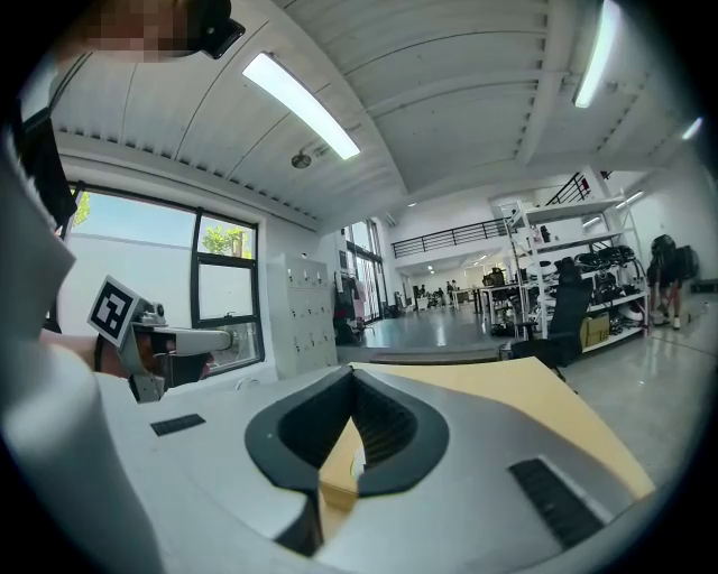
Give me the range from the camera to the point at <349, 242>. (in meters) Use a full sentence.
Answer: Relative to the camera, the point at <349, 242> sits at a depth of 4.318 m.
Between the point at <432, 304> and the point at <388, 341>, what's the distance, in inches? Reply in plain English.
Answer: Straight-line distance, the point at <432, 304> to the point at <388, 341>: 101.6 in.
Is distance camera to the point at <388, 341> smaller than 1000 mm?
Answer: Nope.
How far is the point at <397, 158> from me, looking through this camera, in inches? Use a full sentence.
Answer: The camera is separated from the point at <397, 158> by 71.1 in.
